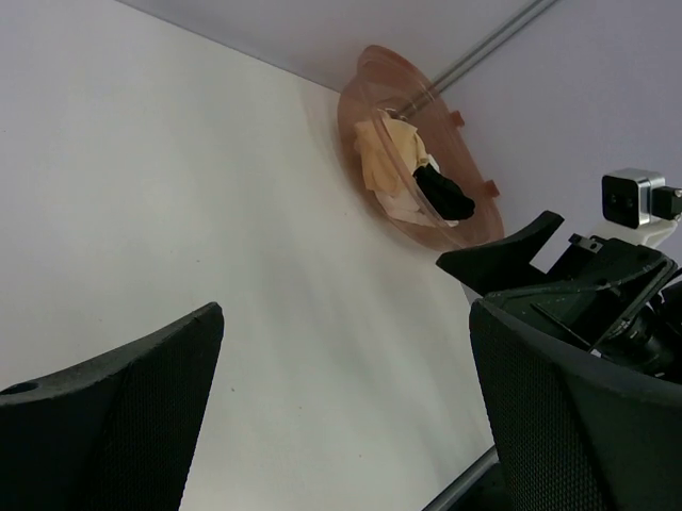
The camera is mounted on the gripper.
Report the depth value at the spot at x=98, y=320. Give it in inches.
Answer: 14
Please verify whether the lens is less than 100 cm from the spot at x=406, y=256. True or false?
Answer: true
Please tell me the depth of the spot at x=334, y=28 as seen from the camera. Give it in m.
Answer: 0.70
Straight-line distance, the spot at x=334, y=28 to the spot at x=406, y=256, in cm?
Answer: 41
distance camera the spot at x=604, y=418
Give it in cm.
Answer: 7
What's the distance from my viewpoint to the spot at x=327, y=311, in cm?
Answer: 55
